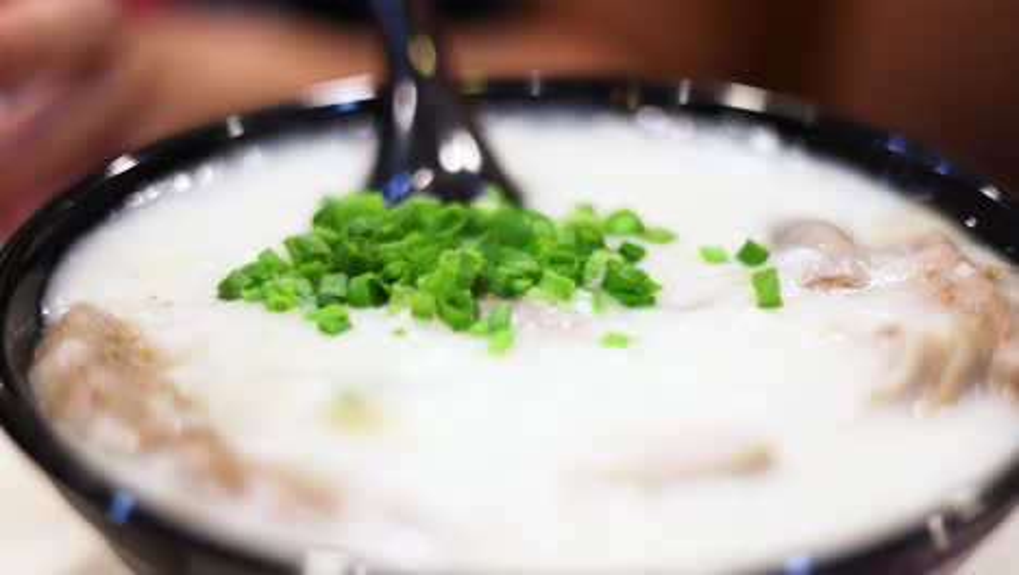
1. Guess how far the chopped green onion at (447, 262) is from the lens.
Roughly 278 mm
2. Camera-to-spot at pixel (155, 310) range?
Roughly 285 mm
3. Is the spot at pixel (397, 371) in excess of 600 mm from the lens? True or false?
False
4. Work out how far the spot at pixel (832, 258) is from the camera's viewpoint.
Roughly 286 mm
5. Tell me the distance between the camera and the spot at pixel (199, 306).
Roughly 285 mm
